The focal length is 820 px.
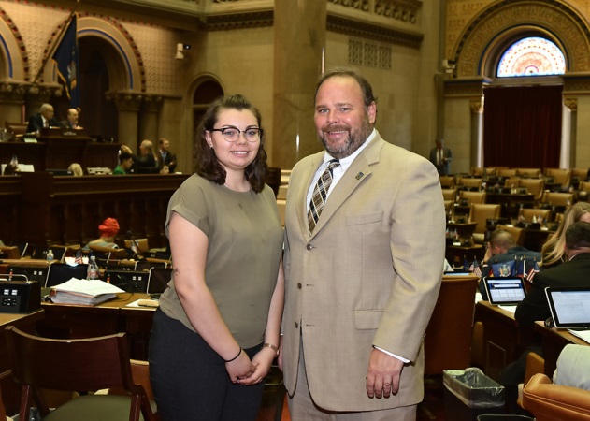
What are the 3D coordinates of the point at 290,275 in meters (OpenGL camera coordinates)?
(-0.01, -0.20, -2.51)

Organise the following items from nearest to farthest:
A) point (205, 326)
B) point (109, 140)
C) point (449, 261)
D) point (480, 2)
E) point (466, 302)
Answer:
point (205, 326), point (466, 302), point (449, 261), point (109, 140), point (480, 2)

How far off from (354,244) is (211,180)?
0.46 meters

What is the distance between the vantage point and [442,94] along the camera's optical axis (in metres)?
20.7

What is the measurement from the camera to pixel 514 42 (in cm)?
2114

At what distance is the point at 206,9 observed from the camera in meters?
16.0

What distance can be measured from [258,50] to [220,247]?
44.8 ft

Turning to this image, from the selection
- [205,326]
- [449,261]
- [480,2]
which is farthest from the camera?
[480,2]

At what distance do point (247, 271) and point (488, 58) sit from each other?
65.0 ft

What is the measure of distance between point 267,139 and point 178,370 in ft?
44.6

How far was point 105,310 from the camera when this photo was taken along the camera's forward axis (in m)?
4.16

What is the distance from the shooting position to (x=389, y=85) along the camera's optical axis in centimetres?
1798

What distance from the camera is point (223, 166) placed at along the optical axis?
2.46 meters

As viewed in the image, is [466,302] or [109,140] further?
[109,140]

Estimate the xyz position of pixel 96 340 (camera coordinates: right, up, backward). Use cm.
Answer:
(-60, -39, -248)

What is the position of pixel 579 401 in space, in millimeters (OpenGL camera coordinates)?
(738, -496, -2129)

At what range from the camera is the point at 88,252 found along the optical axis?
22.1 ft

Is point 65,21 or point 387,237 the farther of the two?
point 65,21

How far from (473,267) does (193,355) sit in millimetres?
4331

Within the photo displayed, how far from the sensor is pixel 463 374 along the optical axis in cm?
436

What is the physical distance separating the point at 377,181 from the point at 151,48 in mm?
14208

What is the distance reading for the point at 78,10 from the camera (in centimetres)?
1419

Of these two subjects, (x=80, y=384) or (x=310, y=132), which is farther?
(x=310, y=132)
